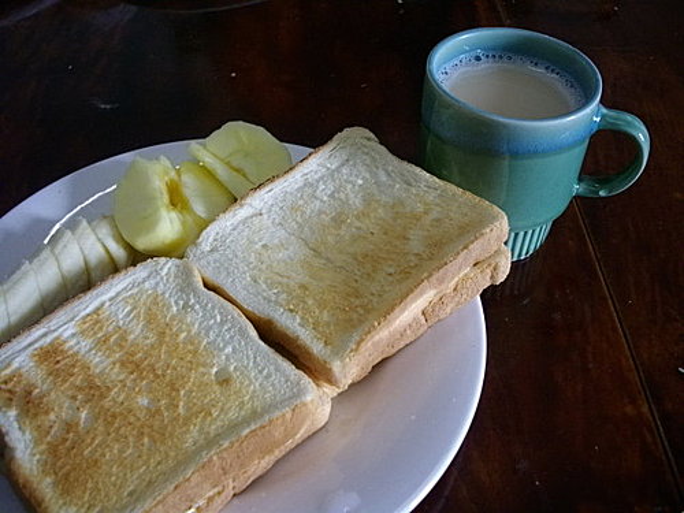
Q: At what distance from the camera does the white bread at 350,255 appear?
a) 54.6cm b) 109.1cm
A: a
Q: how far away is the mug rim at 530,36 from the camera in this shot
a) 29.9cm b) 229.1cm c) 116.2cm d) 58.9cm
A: d
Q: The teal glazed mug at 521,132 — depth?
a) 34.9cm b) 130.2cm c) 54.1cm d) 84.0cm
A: c
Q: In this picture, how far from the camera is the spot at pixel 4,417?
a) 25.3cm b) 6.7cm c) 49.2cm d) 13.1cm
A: c
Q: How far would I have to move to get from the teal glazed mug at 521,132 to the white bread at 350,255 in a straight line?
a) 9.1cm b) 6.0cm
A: a
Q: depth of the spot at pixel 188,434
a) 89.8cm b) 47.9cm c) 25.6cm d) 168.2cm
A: b
